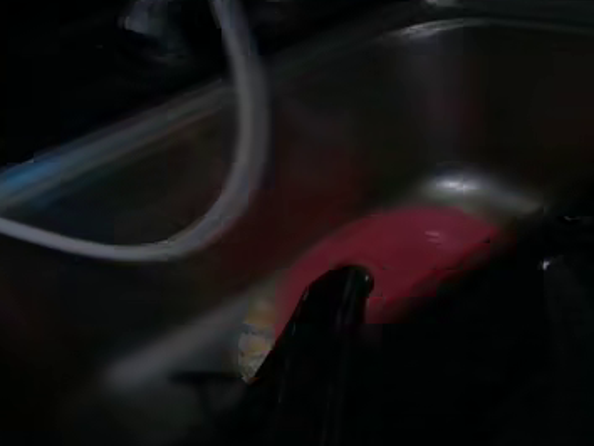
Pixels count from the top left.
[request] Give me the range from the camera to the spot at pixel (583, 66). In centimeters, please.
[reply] About 51.5 cm
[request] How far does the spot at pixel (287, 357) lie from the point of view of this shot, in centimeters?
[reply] About 8.3 cm
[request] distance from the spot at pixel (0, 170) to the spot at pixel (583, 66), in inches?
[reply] About 18.0 in
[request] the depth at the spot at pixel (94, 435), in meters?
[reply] About 0.551 m
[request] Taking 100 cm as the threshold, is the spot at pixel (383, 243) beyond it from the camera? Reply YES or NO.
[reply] NO
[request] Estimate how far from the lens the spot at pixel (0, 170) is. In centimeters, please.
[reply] About 54.3 cm
